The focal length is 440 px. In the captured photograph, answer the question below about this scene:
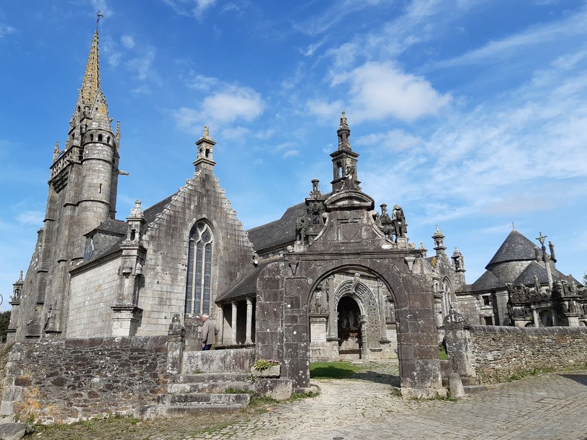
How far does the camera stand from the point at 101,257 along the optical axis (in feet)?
64.7

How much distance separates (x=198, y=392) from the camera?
10.1m

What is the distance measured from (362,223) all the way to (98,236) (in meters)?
15.8

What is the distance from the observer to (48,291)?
28761 millimetres

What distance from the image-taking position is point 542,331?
48.9 feet

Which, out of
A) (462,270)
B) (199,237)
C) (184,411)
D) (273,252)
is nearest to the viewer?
(184,411)

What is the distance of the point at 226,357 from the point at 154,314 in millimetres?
8165

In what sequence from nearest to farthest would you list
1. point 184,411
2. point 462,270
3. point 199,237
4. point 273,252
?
point 184,411, point 199,237, point 273,252, point 462,270

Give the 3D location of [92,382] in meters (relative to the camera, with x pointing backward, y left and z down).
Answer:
(-10.39, 4.75, 3.85)

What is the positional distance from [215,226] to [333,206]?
10525mm

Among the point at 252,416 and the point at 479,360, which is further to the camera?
the point at 479,360

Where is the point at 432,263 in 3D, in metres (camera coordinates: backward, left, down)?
(-36.22, -11.43, 3.58)

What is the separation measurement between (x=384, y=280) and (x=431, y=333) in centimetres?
174

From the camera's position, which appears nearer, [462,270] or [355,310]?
[355,310]

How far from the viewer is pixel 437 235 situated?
38.6 metres

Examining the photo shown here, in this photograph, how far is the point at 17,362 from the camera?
10571 mm

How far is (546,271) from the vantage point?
35.5m

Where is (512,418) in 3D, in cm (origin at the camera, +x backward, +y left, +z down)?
(-817, -406, 368)

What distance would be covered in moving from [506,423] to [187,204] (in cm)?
1617

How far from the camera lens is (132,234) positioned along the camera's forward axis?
60.9ft

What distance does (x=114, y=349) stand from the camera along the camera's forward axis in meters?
10.6

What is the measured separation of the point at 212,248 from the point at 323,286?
6.35m
